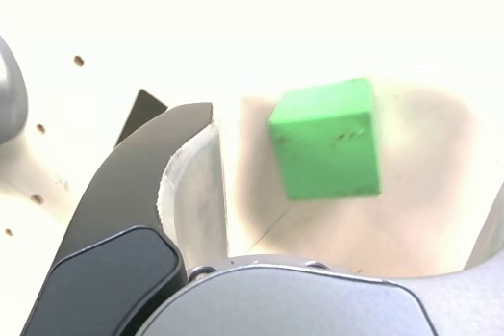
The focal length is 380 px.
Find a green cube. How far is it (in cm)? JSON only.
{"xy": [322, 126], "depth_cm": 14.7}
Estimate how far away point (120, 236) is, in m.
0.072
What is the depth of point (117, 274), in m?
0.065
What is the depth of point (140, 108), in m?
0.223
